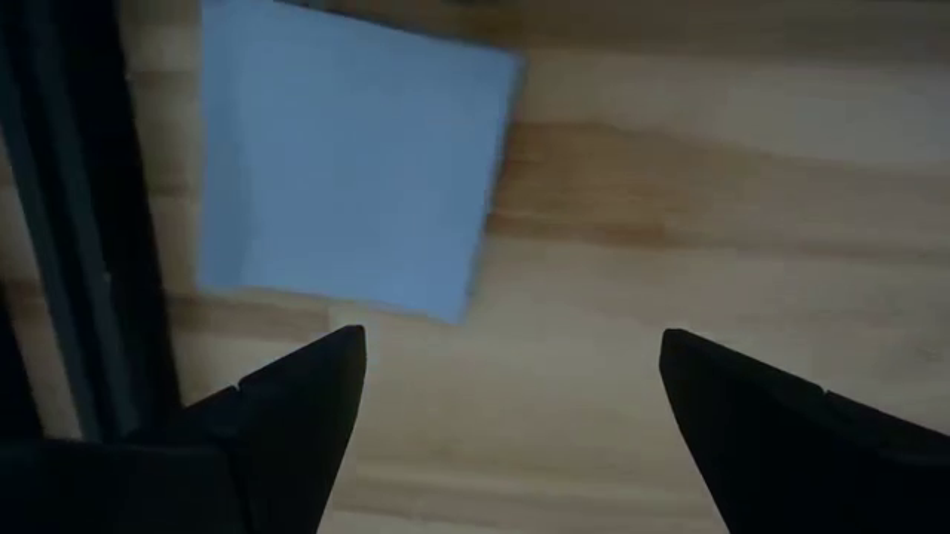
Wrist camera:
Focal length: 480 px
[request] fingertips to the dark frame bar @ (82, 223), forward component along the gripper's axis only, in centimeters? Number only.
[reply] 2.3
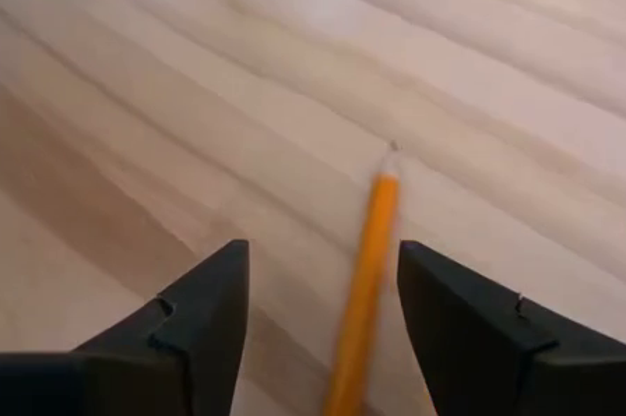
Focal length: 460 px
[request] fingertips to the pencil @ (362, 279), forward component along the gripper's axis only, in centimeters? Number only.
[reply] 0.8
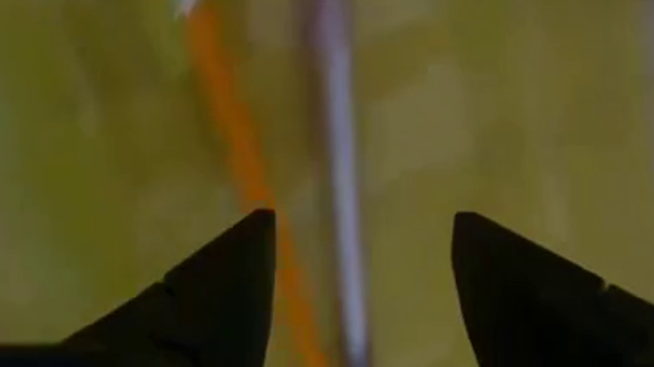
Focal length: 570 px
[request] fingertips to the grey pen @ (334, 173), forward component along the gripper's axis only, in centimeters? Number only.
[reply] 6.1
